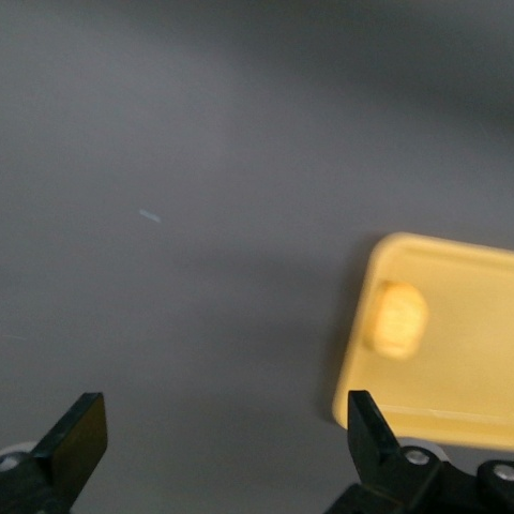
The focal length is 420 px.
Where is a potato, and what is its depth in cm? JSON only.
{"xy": [396, 318], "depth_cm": 48.6}
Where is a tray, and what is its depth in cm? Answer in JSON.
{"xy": [509, 344], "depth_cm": 55.1}
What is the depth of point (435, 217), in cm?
50.3
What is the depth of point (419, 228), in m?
0.505
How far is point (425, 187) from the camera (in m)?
0.493
